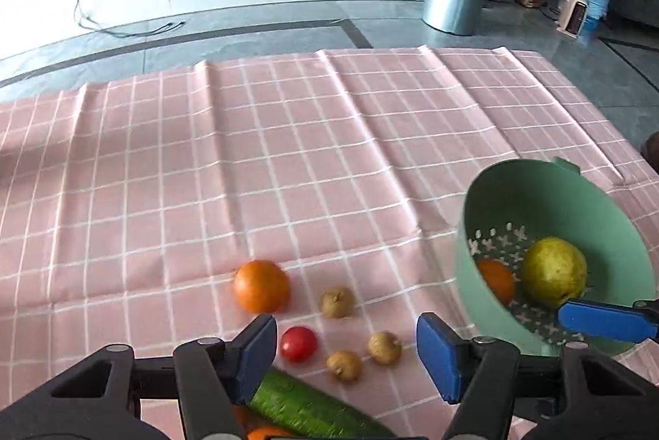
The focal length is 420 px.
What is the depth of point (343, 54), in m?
0.582
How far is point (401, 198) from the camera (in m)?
0.415
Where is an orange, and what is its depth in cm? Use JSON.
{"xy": [260, 284], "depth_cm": 30.3}
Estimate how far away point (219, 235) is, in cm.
36.3
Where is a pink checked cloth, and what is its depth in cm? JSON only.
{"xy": [117, 213], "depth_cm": 36.4}
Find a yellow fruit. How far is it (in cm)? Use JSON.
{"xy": [555, 267], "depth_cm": 32.2}
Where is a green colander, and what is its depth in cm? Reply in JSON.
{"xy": [517, 203], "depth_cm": 38.9}
